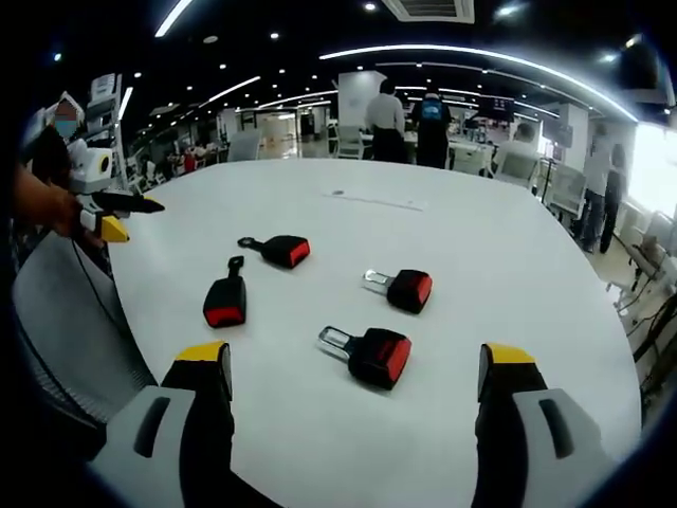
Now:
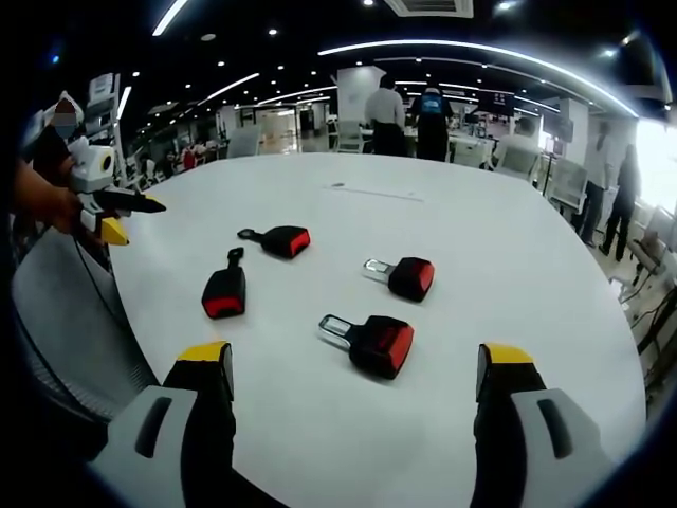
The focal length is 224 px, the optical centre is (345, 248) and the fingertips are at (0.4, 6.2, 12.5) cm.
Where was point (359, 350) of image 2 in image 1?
[357, 362]
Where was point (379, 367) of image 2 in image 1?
[377, 379]
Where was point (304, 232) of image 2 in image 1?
[304, 242]
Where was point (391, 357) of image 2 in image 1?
[389, 369]
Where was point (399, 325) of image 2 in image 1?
[397, 338]
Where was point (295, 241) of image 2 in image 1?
[295, 251]
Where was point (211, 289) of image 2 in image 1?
[211, 298]
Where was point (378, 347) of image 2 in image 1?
[376, 359]
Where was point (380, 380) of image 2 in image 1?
[377, 390]
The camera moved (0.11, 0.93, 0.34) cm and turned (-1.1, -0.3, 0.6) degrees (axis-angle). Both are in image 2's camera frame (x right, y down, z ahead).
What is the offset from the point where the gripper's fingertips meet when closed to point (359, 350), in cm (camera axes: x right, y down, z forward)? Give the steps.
In image 1: (357, 362)
Lens distortion: small
Without the rotation = (357, 362) rotated by (1.1, 0.3, -0.6) degrees = (359, 357)
Shift in y = 357 - 350 = 7 px, too small to triangulate
Depth by eye: about 17.8 cm
Right of the camera: about 1.2 cm
Down from the camera: about 8.7 cm
Offset = (right, down, depth) - fingertips = (1.2, 8.7, 17.8) - (0.4, 6.2, 12.5) = (0.8, 2.5, 5.3) cm
Would the fingertips close on that exact spot? no
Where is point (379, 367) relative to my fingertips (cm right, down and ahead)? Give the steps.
In image 1: (377, 379)
Lens distortion: too large to triangulate
Depth by eye: about 17.1 cm
Right of the camera: about 2.9 cm
Down from the camera: about 10.2 cm
Offset = (right, down, depth) - fingertips = (2.9, 10.2, 17.1) - (0.4, 6.2, 12.5) = (2.5, 4.0, 4.6) cm
Would the fingertips close on that exact spot? no
